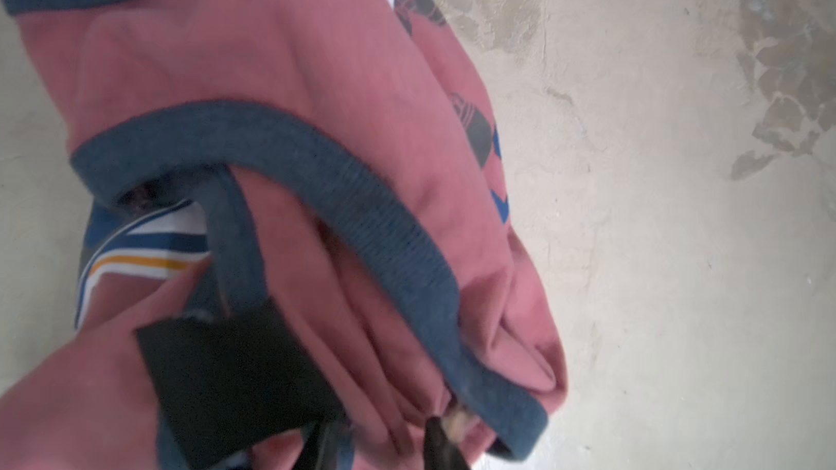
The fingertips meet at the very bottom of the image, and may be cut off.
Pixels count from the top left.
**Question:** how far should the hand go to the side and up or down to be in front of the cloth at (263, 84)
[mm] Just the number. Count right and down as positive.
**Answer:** -27, -82

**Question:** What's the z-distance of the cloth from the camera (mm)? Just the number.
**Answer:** 83

